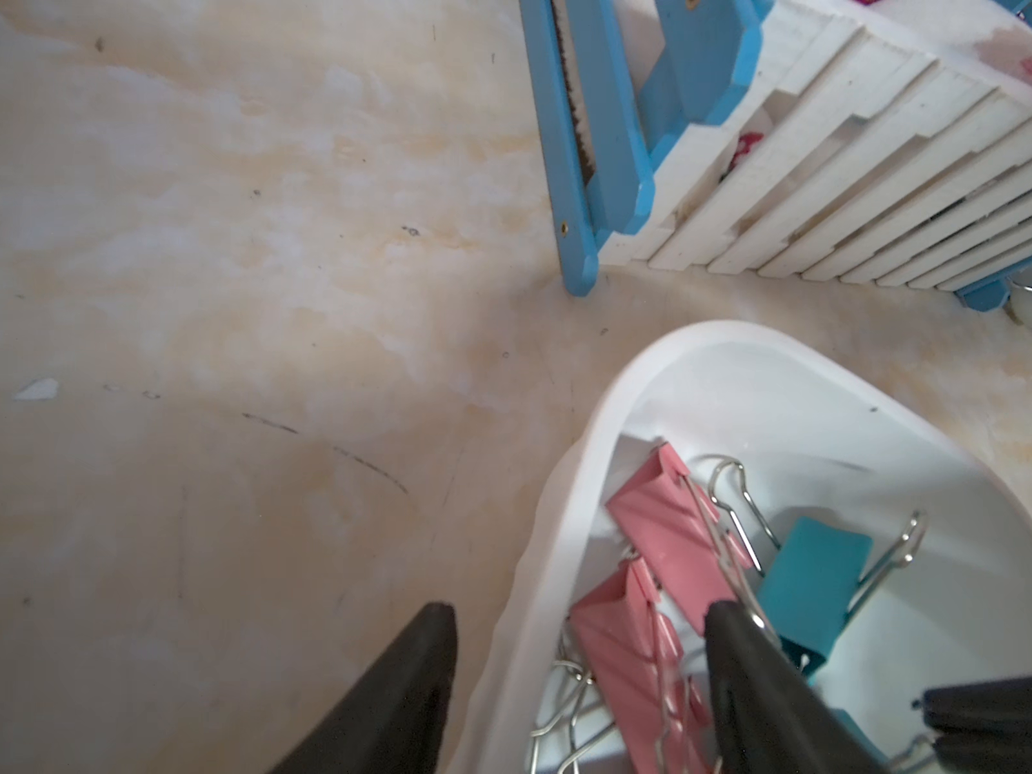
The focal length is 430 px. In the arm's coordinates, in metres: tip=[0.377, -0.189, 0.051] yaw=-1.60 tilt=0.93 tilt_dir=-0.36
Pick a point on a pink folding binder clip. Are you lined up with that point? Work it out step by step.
Pink folding binder clip: pixel (624, 633)
Spot straight below the gripper: (520, 614)
Error right in the picture ≈ 0.026 m
Error up in the picture ≈ -0.004 m
Picture right, in the arm's axes = (cos(yaw), sin(yaw)) = (cos(-1.60), sin(-1.60)) = (-0.029, -1.000)
Picture up, in the arm's axes = (-sin(yaw), cos(yaw)) = (1.000, -0.029)
Move = error right × picture right + error up × picture up = 0.026 × (-0.029, -1.000) + (-0.004) × (1.000, -0.029) = (-0.005, -0.026) m
Goal = tip + move = (0.377, -0.189) + (-0.005, -0.026) = (0.372, -0.215) m
Length of the move = √((-0.005)² + (-0.026)²) = 0.026 m
Lined up (within 0.02 m)? 0.026 ≥ 0.02, so no
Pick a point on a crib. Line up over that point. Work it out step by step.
Crib: pixel (920, 173)
Spot straight below the gripper: (520, 614)
Error right in the picture ≈ 0.123 m
Error up in the picture ≈ 0.139 m
Picture right, in the arm's axes = (cos(yaw), sin(yaw)) = (cos(-1.60), sin(-1.60)) = (-0.029, -1.000)
Picture up, in the arm's axes = (-sin(yaw), cos(yaw)) = (1.000, -0.029)
Move = error right × picture right + error up × picture up = 0.123 × (-0.029, -1.000) + 0.139 × (1.000, -0.029) = (0.135, -0.127) m
Goal = tip + move = (0.377, -0.189) + (0.135, -0.127) = (0.512, -0.316) m
Length of the move = √(0.135² + (-0.127)²) = 0.185 m
Lined up before the move (within 0.02 m)? 0.185 ≥ 0.02, so no
